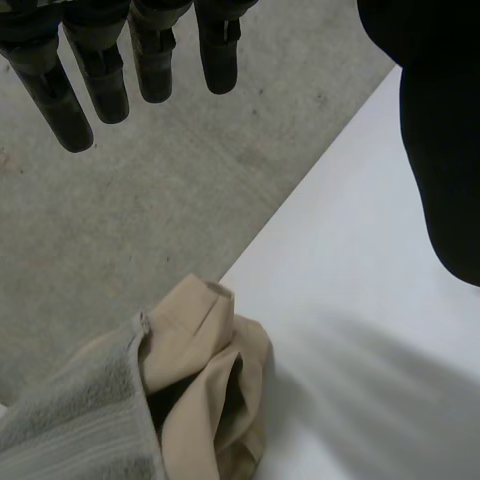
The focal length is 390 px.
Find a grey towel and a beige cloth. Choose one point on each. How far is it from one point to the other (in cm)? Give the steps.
Grey towel: pixel (83, 425), depth ~ 25.4 cm
Beige cloth: pixel (203, 354), depth ~ 25.6 cm
Gap in the image plane ~ 9.1 cm
Depth gap = 25.6 - 25.4 = 0.2 cm
Total distance = sqrt(gap in the image plane**2 + depth gap**2) = sqrt(9.1**2 + 0.2**2) = 9.1 cm
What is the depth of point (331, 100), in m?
0.757
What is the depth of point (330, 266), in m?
0.446
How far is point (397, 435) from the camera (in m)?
0.252
